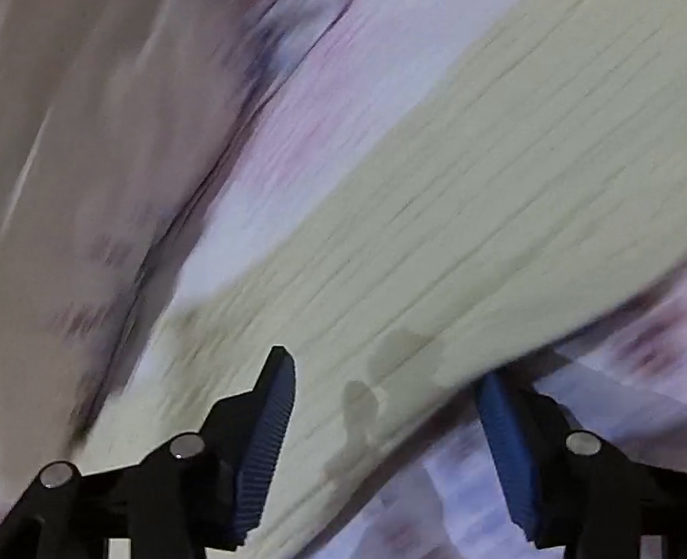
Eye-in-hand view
[INFO] camera proximity the point at (259, 187) vs the point at (620, 134): The point at (620, 134)
[INFO] the point at (149, 178)/the point at (575, 449) farther from lens: The point at (149, 178)
[INFO] the point at (620, 134) distance from the point at (676, 85): 1 inch
[INFO] closer: the point at (676, 85) or the point at (331, 365): The point at (676, 85)
[INFO] the point at (149, 178) → the point at (259, 187) length: 4 inches
[INFO] the point at (525, 291) z distance from camera: 4 inches
[INFO] 3D dist the point at (575, 449) to the point at (331, 365): 4 inches
